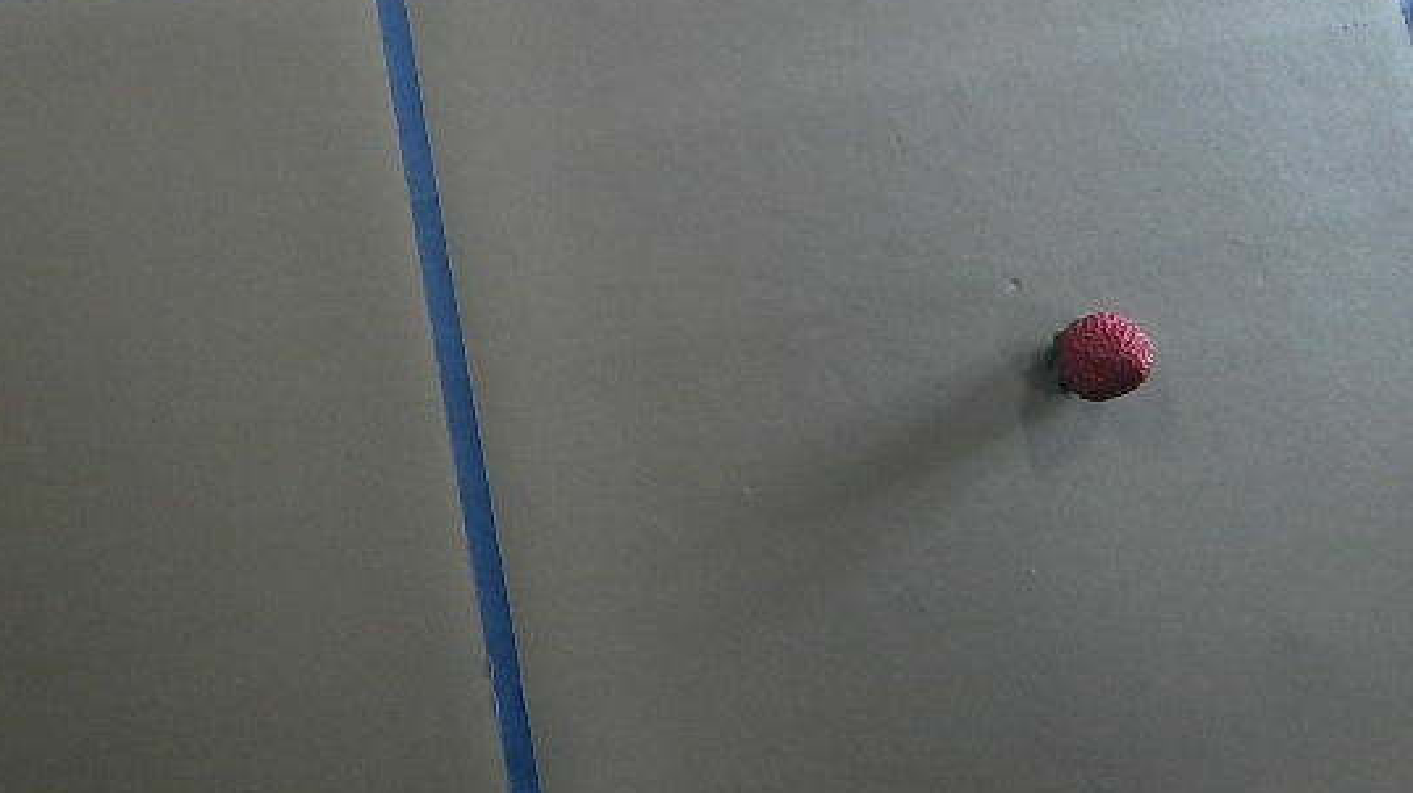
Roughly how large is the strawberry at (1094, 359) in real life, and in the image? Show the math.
Actual span ≈ 3.2 cm
Edges: (1057, 376), (1146, 337)
Span in pixels = √((1146 − 1057)² + (376 − 337)²) = 97 px
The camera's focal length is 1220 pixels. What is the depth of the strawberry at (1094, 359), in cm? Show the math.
Depth = focal length × actual span / span in pixels = 1220 × 3.2 / 97 = 40.2 cm
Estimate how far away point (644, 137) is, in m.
0.433
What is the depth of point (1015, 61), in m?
0.457
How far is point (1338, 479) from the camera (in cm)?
45.3
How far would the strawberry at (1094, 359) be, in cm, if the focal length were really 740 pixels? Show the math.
Depth = focal length × actual span / span in pixels = 740 × 3.2 / 97 = 24.4 cm
